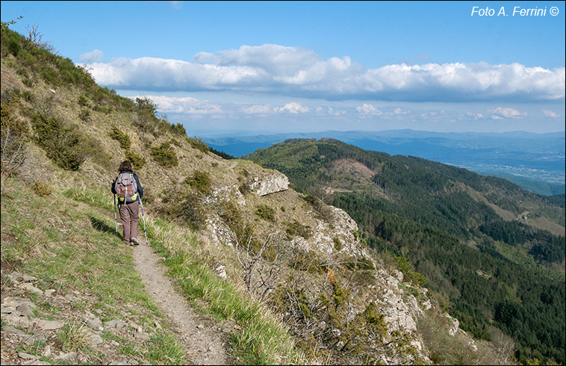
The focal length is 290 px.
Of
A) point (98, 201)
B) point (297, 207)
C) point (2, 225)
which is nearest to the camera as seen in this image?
point (2, 225)

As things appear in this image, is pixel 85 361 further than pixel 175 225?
No

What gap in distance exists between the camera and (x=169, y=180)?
23.6m

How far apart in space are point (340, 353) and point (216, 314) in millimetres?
2485

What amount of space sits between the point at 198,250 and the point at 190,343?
5281mm

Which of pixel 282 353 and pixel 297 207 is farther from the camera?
pixel 297 207

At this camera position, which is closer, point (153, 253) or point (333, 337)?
point (333, 337)

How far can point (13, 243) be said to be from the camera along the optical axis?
16.5 feet

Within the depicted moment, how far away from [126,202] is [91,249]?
6.03 ft

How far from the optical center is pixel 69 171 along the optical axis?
13414 mm

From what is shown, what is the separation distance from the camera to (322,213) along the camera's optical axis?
38.4 meters

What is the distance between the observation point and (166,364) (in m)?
3.84

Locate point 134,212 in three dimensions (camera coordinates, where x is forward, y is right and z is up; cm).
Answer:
(833, -425, -84)

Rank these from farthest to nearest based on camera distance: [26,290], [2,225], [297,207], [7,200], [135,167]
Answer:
[297,207] → [135,167] → [7,200] → [2,225] → [26,290]

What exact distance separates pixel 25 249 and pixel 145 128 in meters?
23.6

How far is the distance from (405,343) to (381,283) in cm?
2078

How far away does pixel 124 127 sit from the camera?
23812 millimetres

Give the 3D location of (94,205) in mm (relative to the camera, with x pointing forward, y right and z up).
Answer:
(10766, -6947, -839)

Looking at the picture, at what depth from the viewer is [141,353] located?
387 cm

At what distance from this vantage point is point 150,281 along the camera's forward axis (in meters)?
6.52

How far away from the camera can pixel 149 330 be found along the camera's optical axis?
4508mm

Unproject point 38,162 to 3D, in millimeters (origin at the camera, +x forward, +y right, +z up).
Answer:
(12008, -10050, 844)

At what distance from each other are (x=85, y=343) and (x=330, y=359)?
12.6ft
